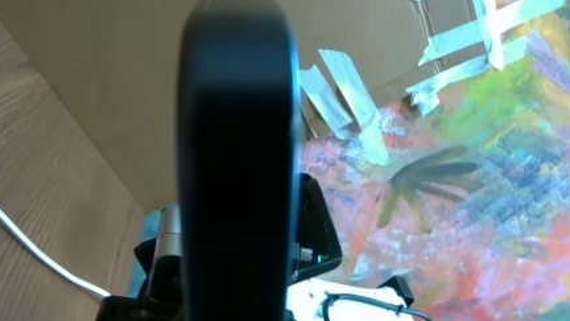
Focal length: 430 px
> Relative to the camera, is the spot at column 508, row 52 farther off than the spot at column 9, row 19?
yes
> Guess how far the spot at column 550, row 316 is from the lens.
around 1492 mm
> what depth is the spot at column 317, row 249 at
around 287 mm
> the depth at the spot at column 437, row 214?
around 1192 mm
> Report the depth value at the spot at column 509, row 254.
around 1313 mm
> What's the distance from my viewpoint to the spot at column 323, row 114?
around 982 mm
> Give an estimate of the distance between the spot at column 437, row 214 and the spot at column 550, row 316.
around 663 mm
